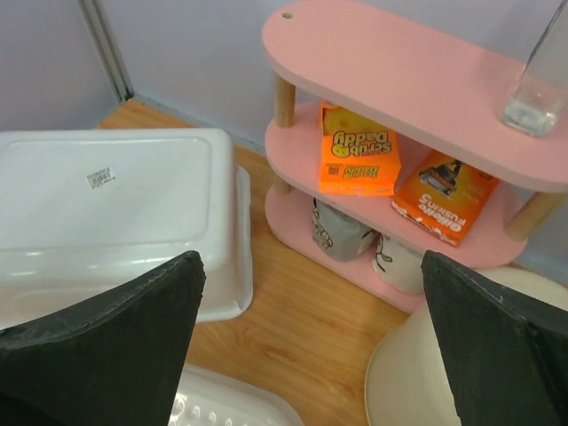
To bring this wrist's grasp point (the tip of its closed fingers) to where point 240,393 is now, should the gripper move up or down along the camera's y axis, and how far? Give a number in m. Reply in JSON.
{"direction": "down", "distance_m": 0.177}

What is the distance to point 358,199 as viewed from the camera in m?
0.51

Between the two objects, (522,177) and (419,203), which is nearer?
(522,177)

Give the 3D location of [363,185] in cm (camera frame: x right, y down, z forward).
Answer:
(10.7, -3.8, 50.5)

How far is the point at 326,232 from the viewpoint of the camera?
593 millimetres

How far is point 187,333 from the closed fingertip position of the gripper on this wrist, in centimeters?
4.9

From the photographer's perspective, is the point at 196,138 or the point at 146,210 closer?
the point at 146,210

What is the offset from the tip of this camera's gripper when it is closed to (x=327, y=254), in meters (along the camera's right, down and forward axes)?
(0.067, 0.052, 0.490)

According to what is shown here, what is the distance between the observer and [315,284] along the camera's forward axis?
644mm

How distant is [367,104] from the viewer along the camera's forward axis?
1.206 feet

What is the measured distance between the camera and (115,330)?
0.273 feet

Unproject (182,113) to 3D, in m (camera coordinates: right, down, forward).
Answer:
(-0.227, -0.225, 0.877)

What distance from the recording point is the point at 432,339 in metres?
0.36

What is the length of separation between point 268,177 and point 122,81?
42.8 centimetres

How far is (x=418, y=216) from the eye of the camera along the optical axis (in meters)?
0.47

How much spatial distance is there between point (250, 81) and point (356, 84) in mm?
385

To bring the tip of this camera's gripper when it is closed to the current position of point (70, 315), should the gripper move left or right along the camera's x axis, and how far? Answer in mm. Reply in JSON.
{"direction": "left", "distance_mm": 53}

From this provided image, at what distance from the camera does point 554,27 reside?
0.28 metres

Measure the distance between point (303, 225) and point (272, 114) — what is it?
24.0 centimetres

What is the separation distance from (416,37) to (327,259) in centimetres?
36.2

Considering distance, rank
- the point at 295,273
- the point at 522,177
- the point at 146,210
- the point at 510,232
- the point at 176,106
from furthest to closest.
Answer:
1. the point at 176,106
2. the point at 295,273
3. the point at 146,210
4. the point at 510,232
5. the point at 522,177

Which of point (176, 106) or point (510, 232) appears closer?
point (510, 232)

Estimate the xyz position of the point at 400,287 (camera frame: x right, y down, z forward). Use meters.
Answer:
(0.186, 0.118, 0.591)

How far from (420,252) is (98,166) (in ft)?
1.57

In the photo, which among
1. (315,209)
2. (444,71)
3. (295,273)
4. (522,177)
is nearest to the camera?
(522,177)

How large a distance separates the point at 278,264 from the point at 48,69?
0.57 meters

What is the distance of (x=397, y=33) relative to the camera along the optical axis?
43.6 centimetres
